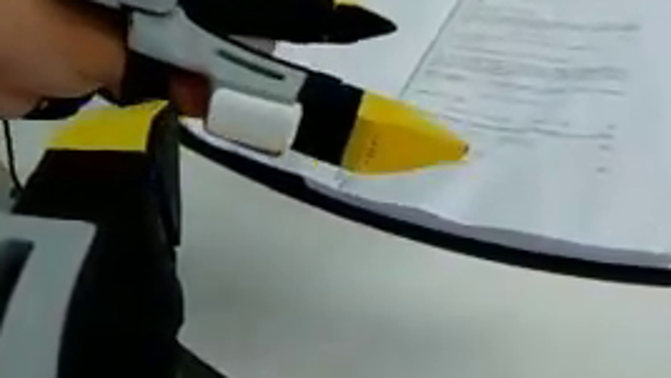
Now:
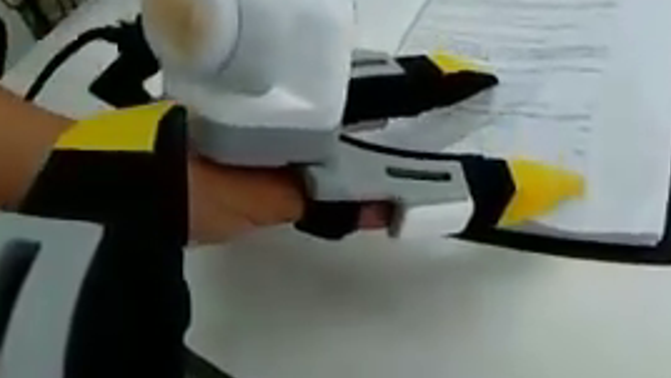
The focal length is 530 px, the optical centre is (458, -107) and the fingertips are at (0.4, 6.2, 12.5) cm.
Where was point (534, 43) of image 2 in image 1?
[557, 63]
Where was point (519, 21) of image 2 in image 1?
[541, 40]
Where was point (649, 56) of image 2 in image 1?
[668, 79]
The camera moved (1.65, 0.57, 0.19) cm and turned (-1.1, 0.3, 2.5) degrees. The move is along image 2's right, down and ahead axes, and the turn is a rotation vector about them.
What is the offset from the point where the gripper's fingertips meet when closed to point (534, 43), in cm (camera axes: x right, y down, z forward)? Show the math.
In image 1: (557, 63)
Lens distortion: small
Corrected for the turn = (557, 63) rotated by (1.1, -0.3, -2.5) degrees = (561, 47)
Shift in x = 561 - 534 = 27 px
Pixels from centre = 561 - 458 = 103 px
Depth = (focal length * move right - pixels from centre * move ahead) / shift = (530 * 1.65 - 103 * 0.19) / 27 = (874.5 - 19.57) / 27 = 854.93 / 27 = 31.7 cm
Right of the camera ~ 4.7 cm
Down from the camera ~ 9.3 cm
Offset = (right, down, depth) - fingertips = (4.7, 9.3, 31.7) - (0.4, 6.2, 12.5) = (4.3, 3.1, 19.2) cm
Between the fingers? no
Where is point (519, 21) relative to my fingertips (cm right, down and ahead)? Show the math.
In image 1: (541, 40)
Lens distortion: small
Corrected for the turn = (541, 40) rotated by (1.1, -0.3, -2.5) degrees = (544, 25)
Shift in x = 544 - 519 = 25 px
Pixels from centre = 544 - 458 = 86 px
Depth = (focal length * move right - pixels from centre * move ahead) / shift = (530 * 1.65 - 86 * 0.19) / 25 = (874.5 - 16.34) / 25 = 858.16 / 25 = 34.3 cm
Right of the camera ~ 4.1 cm
Down from the camera ~ 8.5 cm
Offset = (right, down, depth) - fingertips = (4.1, 8.5, 34.3) - (0.4, 6.2, 12.5) = (3.7, 2.3, 21.8) cm
Between the fingers? no
